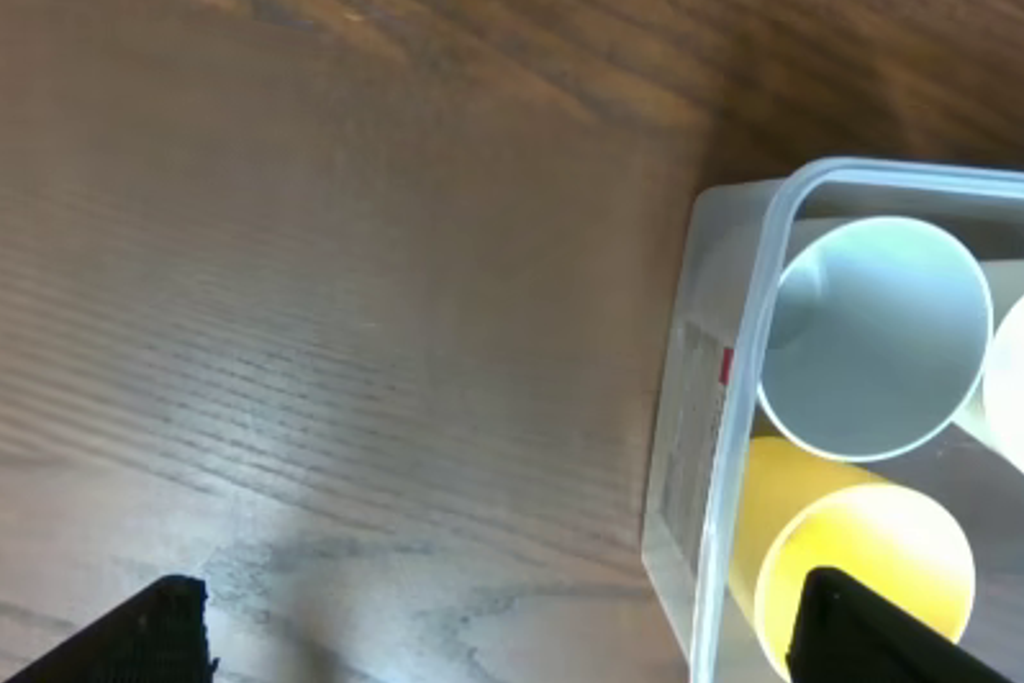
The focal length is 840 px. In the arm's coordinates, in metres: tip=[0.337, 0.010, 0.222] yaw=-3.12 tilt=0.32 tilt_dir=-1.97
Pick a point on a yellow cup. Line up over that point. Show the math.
Yellow cup: pixel (827, 514)
Spot straight below the gripper: (401, 305)
Gap right in the picture ≈ 0.133 m
Gap up in the picture ≈ -0.057 m
Picture right, in the arm's axes = (cos(yaw), sin(yaw)) = (cos(-3.12), sin(-3.12)) = (-1.000, -0.022)
Picture up, in the arm's axes = (-sin(yaw), cos(yaw)) = (0.022, -1.000)
Move = gap right * picture right + gap up * picture up = 0.133 * (-1.000, -0.022) + (-0.057) * (0.022, -1.000) = (-0.134, 0.054) m
Target = tip + move = (0.337, 0.010) + (-0.134, 0.054) = (0.203, 0.064) m
Distance to move = sqrt((-0.134)^2 + 0.054^2) = 0.144 m
Lined up before the move (within 0.02 m)? 0.144 >= 0.02, so no
